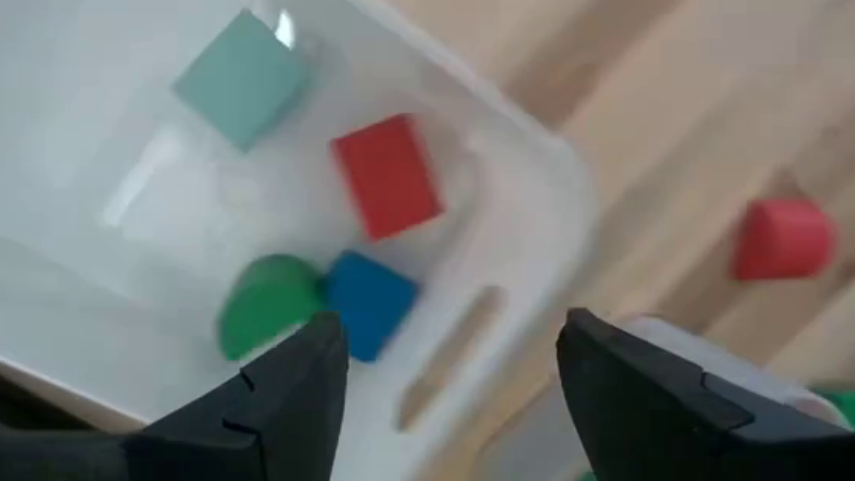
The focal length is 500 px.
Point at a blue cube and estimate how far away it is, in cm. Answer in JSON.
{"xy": [367, 300], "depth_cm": 18.8}
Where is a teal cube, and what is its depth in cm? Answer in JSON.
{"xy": [241, 78], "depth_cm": 17.9}
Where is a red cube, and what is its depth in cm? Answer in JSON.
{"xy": [387, 173], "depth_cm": 17.5}
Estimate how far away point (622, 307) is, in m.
0.235
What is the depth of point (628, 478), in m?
0.078
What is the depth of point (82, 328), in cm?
17.6
